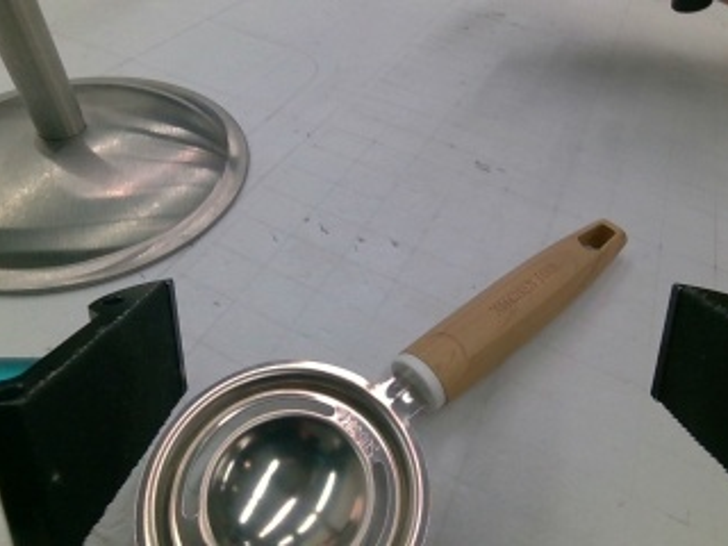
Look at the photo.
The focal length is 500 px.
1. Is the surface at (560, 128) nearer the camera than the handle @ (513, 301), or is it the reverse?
The handle @ (513, 301).
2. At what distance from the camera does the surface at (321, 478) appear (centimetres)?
13.6 cm.
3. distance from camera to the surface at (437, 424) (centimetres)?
15.5 cm.
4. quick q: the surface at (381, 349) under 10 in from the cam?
Yes.
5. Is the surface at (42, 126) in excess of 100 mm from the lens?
Yes.
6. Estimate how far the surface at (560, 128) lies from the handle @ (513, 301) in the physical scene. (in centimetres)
15.8 cm.
